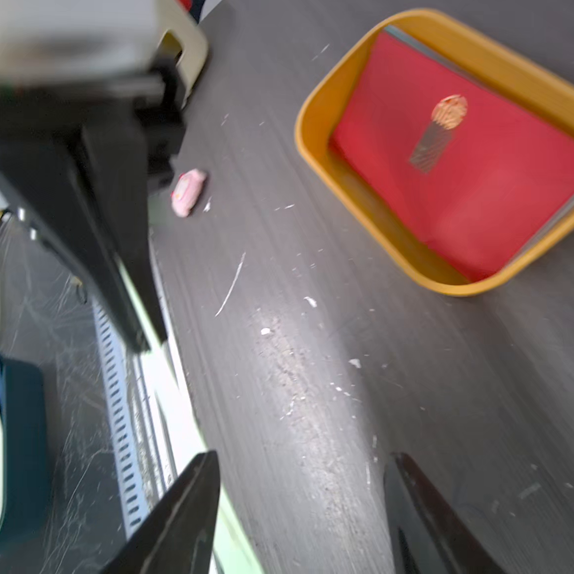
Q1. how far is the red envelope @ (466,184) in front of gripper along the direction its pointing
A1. 20.1 cm.

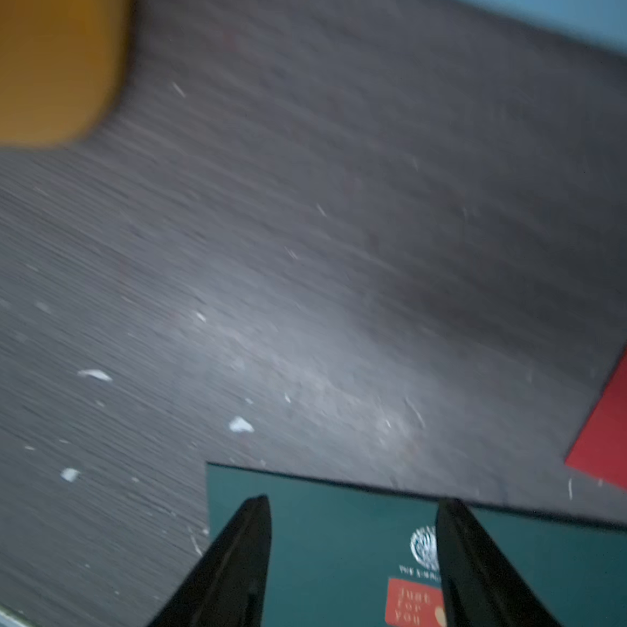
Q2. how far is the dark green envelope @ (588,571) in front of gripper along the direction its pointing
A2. 2.7 cm.

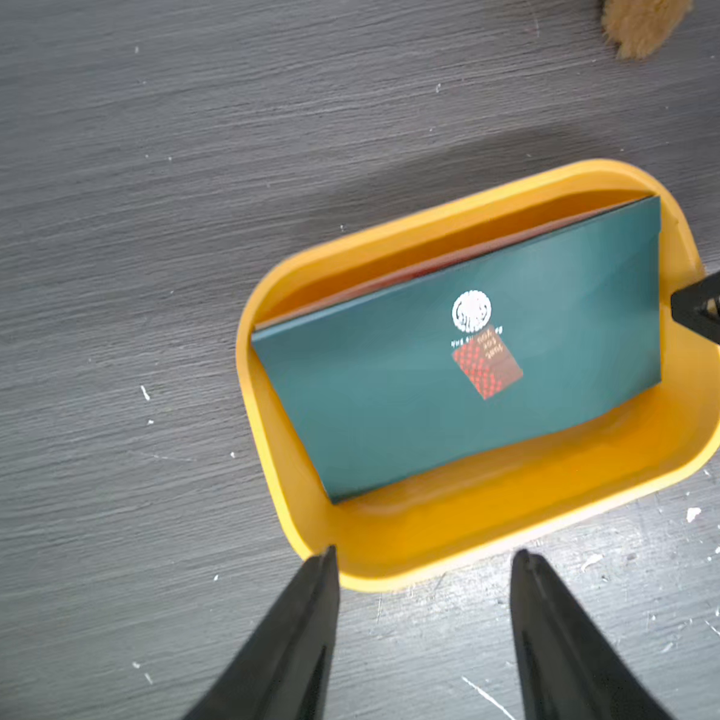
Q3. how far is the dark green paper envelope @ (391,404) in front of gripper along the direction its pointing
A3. 11.8 cm.

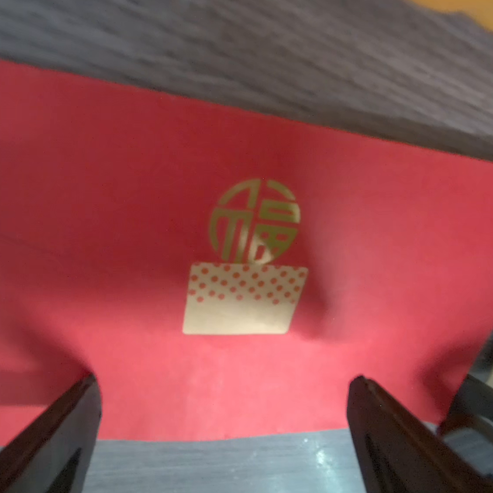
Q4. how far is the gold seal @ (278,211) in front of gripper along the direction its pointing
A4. 1.0 cm.

